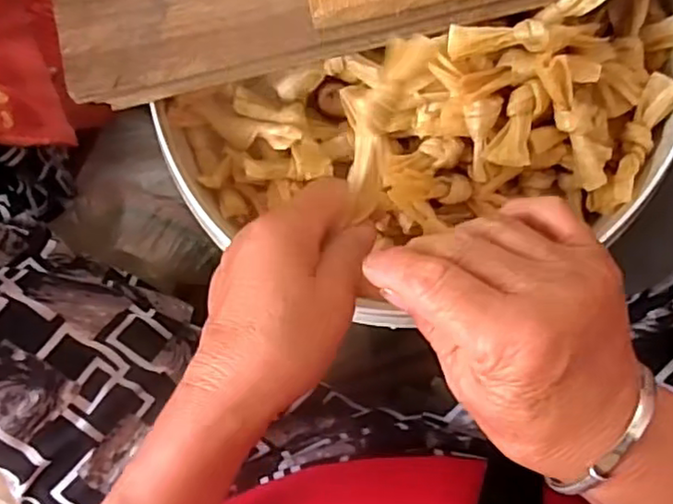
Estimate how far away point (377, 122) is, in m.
0.293
